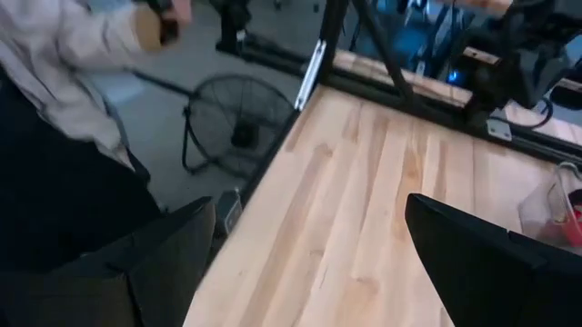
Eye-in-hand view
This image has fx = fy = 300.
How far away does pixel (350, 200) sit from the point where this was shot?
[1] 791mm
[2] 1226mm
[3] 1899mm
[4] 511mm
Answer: 4
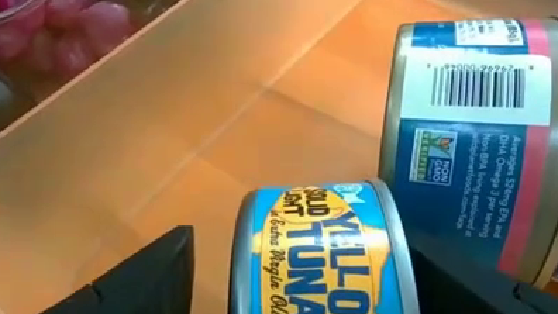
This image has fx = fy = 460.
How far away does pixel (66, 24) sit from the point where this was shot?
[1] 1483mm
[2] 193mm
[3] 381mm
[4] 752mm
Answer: 2
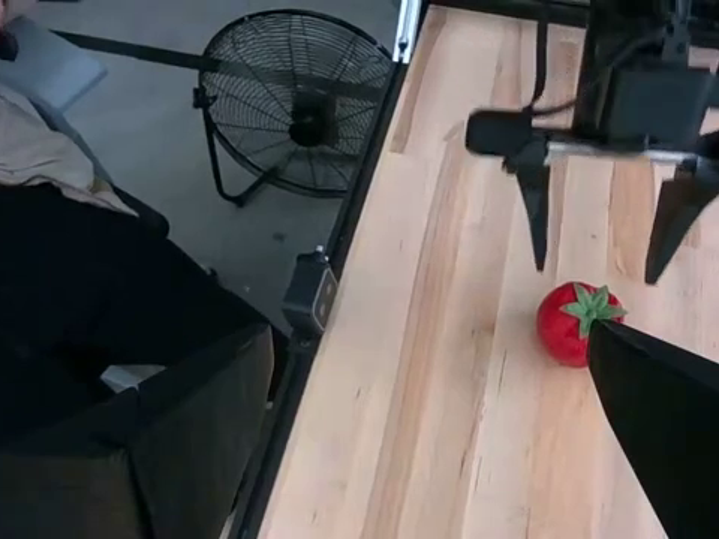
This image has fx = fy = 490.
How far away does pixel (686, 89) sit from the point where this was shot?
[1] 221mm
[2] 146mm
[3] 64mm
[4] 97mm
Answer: 1
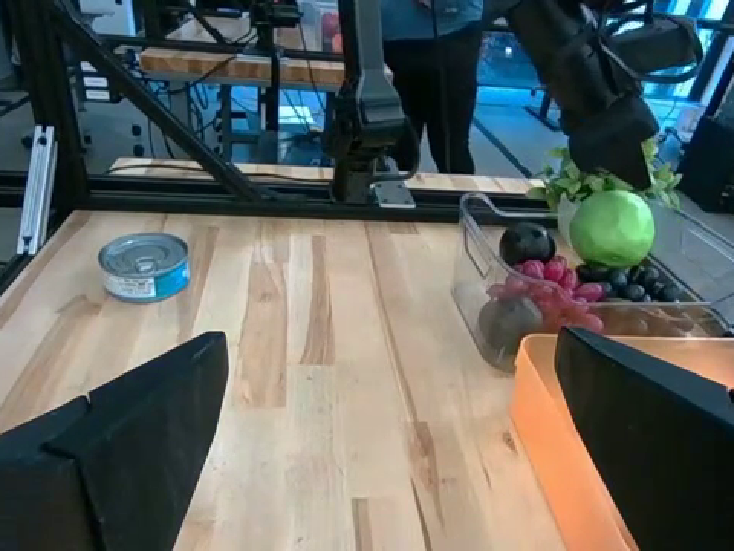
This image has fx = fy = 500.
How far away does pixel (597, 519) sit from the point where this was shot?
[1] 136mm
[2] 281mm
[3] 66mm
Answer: 2
